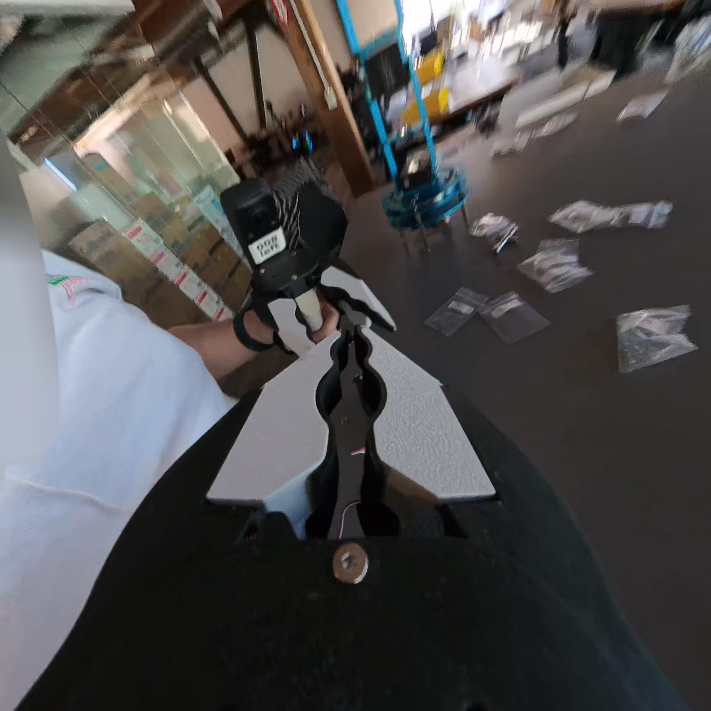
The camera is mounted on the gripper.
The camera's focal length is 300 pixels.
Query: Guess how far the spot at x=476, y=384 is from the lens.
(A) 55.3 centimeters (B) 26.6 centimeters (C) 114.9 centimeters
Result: (B) 26.6 centimeters
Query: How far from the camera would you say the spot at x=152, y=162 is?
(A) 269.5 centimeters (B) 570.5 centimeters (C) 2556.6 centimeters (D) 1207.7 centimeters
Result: (A) 269.5 centimeters
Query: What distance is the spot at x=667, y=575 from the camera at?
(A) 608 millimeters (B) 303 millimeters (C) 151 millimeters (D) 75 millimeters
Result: (C) 151 millimeters
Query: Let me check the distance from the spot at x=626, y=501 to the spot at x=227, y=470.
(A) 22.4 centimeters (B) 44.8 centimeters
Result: (A) 22.4 centimeters
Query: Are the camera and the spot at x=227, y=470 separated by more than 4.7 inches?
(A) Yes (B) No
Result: (B) No
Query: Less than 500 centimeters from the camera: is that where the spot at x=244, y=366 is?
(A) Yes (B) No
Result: (A) Yes
